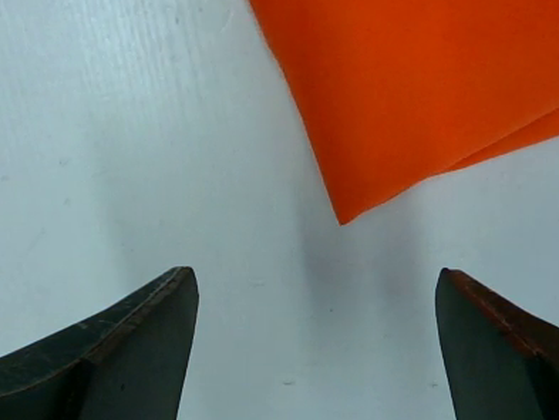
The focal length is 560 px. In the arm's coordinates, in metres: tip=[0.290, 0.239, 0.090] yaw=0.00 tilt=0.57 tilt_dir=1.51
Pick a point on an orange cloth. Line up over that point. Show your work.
Orange cloth: at (458, 14)
Where the gripper would land: (308, 192)
Offset right in the picture ≈ 0.056 m
Offset up in the picture ≈ 0.069 m
Picture right, in the arm's axes = (cos(yaw), sin(yaw)) = (cos(0.00), sin(0.00)) = (1.000, 0.000)
Picture up, in the arm's axes = (-sin(yaw), cos(yaw)) = (0.000, 1.000)
Move = offset right · picture right + offset up · picture up = 0.056 · (1.000, 0.000) + 0.069 · (0.000, 1.000) = (0.056, 0.069) m
New position = tip + move = (0.290, 0.239) + (0.056, 0.069) = (0.346, 0.308) m
Distance to move = √(0.056² + 0.069²) = 0.089 m
Lined up already (within 0.02 m)? 0.089 ≥ 0.02, so no
